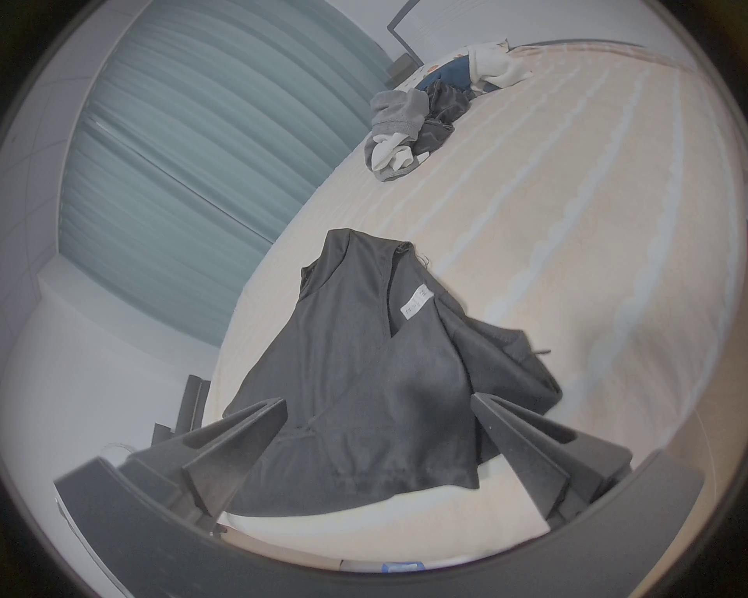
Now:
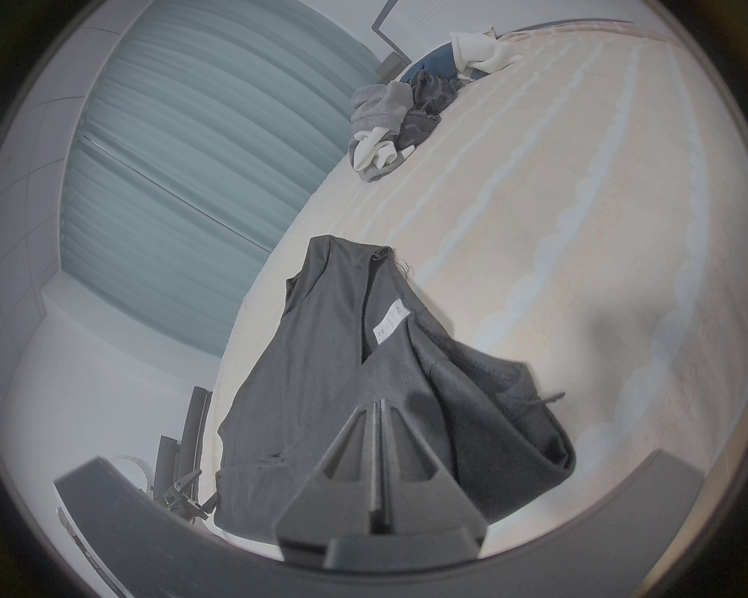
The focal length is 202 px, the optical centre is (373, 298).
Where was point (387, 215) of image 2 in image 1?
[405, 214]
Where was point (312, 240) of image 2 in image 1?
[330, 232]
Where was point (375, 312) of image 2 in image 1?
[399, 295]
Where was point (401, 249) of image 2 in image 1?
[421, 245]
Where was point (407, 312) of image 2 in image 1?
[431, 294]
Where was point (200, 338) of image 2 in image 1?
[196, 326]
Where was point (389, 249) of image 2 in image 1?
[410, 244]
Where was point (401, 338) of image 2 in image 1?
[430, 312]
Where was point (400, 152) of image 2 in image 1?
[415, 157]
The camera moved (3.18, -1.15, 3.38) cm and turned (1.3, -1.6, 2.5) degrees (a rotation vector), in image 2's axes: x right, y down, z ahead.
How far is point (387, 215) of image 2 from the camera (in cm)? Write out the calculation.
In image 1: (405, 214)
Lens distortion: small
With the camera's turn undone = (405, 214) rotated by (-1.3, 1.6, -2.5) degrees = (407, 218)
Shift in x = 407 - 387 = 20 px
Pixels from centre = 407 - 373 = 34 px
Depth = (focal length * move right - pixels from centre * move ahead) / shift = (202 * 3.18 - 34 * 3.38) / 20 = (642.36 - 114.92) / 20 = 527.44 / 20 = 26.4 cm
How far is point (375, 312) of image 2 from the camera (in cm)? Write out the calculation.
In image 1: (399, 295)
Lens distortion: small
With the camera's turn undone = (399, 295) rotated by (-1.3, 1.6, -2.5) degrees = (405, 298)
Shift in x = 405 - 375 = 30 px
Pixels from centre = 405 - 373 = 32 px
Depth = (focal length * move right - pixels from centre * move ahead) / shift = (202 * 3.18 - 32 * 3.38) / 30 = (642.36 - 108.16) / 30 = 534.2 / 30 = 17.8 cm
